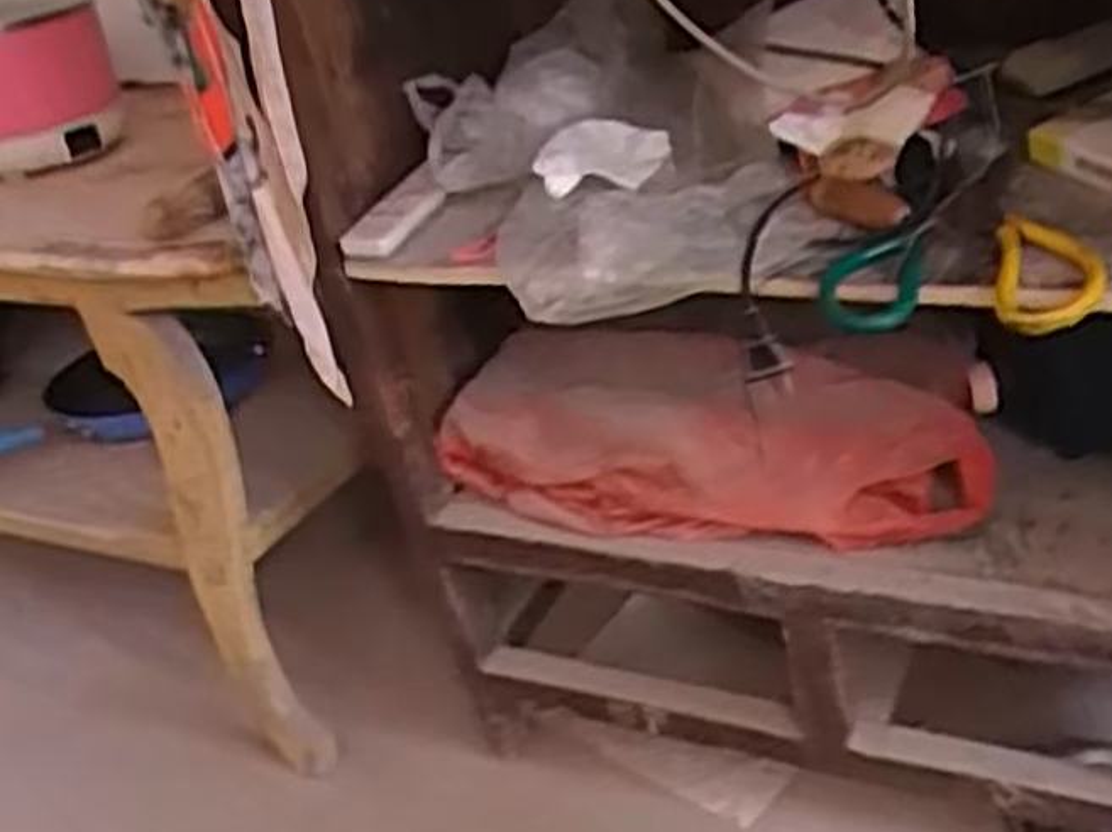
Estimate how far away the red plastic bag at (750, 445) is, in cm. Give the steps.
Opposite edges: (440, 420), (992, 453)
True size ≈ 38.4 cm
Size in the image = sqrt((992 - 440)^2 + (453 - 420)^2) = 553 px
Focal length ≈ 1300 px
Distance from the camera = focal length * true size / size in the image = 1300 * 38.4 / 553 = 90.3 cm
